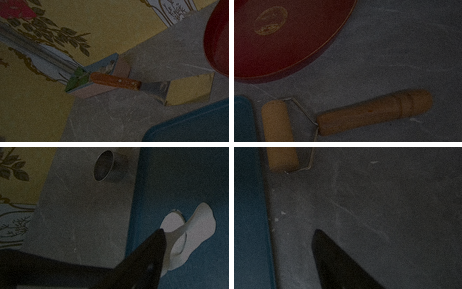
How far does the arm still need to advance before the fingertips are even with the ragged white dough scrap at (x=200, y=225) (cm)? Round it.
12
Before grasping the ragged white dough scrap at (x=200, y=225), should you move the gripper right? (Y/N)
N
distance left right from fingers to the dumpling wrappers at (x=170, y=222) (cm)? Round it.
left 11
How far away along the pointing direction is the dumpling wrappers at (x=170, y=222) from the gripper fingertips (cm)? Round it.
13
